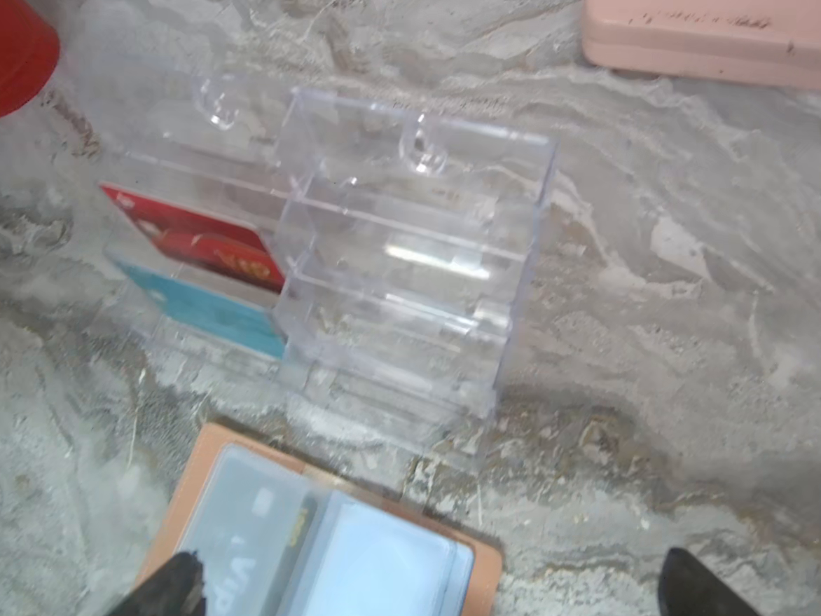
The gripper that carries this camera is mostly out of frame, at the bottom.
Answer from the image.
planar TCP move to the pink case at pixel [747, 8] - Right: 161 millimeters; up: 110 millimeters.
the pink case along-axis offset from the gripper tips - 221 millimeters.
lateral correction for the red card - Left.
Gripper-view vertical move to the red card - Up.
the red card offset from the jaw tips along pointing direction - 148 millimeters.
